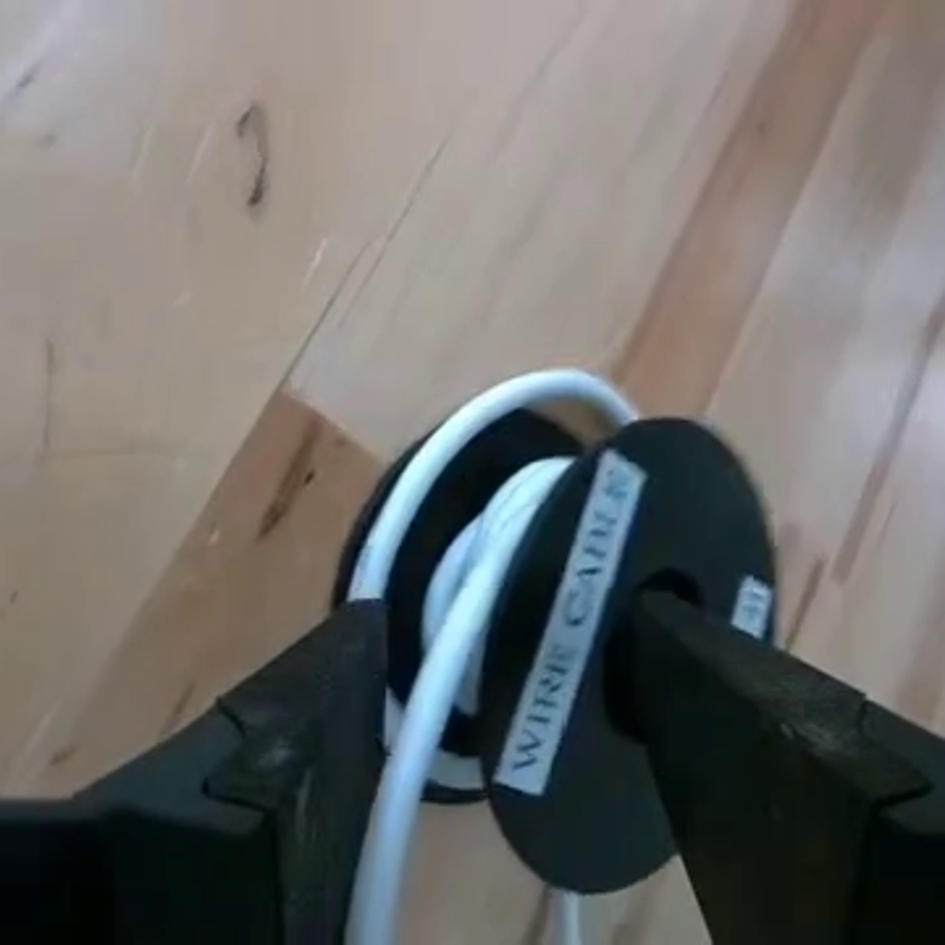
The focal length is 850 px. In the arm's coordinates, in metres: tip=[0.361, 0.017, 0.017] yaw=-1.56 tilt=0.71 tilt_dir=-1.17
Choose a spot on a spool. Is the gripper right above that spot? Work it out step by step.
Spool: pixel (594, 657)
Spot straight below the gripper: (501, 627)
Offset right in the image: about 0.010 m
Offset up in the image: about -0.004 m
Image right, in the arm's axes = (cos(yaw), sin(yaw)) = (cos(-1.56), sin(-1.56)) = (0.011, -1.000)
Image up, in the arm's axes = (-sin(yaw), cos(yaw)) = (1.000, 0.011)
Move = offset right * image right + offset up * image up = 0.010 * (0.011, -1.000) + (-0.004) * (1.000, 0.011) = (-0.004, -0.010) m
New position = tip + move = (0.361, 0.017) + (-0.004, -0.010) = (0.357, 0.007) m
Distance to move = sqrt((-0.004)^2 + (-0.010)^2) = 0.011 m
Lined up (within 0.02 m)? 0.011 < 0.02, so yes
